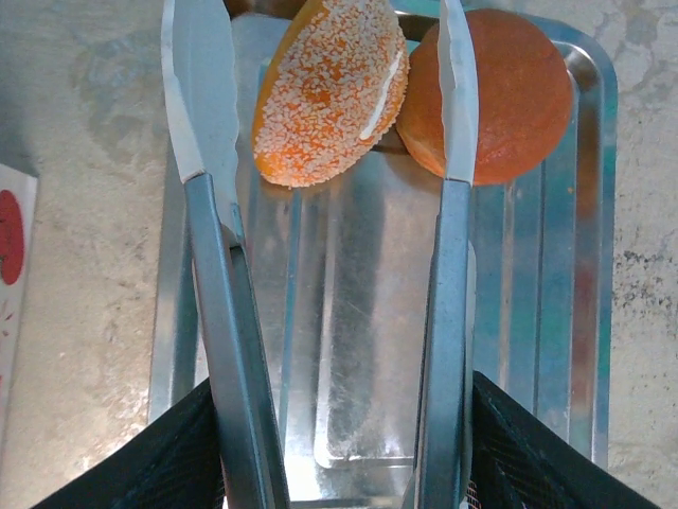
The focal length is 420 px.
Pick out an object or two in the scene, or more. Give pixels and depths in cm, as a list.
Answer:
- bun [509, 95]: 20.1 cm

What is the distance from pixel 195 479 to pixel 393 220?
18.2cm

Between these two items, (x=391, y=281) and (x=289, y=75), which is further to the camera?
(x=391, y=281)

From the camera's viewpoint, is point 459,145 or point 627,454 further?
point 627,454

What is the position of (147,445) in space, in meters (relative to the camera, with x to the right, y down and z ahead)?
(-0.029, 0.030, 0.063)

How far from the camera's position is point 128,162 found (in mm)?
213

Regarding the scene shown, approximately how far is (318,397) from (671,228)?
0.255m

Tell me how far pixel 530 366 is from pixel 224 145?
22.9 cm

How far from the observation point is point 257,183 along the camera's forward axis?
22.4 centimetres

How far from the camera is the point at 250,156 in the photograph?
8.79 inches

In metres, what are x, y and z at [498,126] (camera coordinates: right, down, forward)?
(0.078, -0.061, 0.203)

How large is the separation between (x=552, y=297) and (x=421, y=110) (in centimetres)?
14.1

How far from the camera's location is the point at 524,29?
0.680ft

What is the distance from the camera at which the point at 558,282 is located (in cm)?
25.4

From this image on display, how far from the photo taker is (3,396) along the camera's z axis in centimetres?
19.5

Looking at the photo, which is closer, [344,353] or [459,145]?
[459,145]

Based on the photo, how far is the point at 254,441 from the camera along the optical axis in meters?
0.075

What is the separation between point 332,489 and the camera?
225 millimetres
